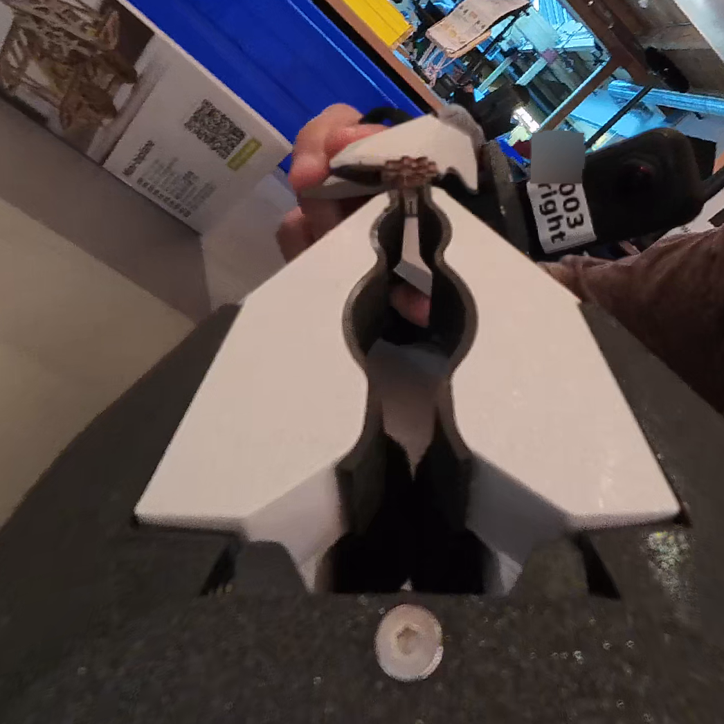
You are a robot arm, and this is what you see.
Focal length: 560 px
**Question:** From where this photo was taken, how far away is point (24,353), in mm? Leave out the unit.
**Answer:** 175

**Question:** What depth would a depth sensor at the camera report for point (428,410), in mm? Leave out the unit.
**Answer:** 340

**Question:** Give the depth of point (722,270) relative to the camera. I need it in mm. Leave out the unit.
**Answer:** 361

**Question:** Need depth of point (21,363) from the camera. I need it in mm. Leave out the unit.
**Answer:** 173

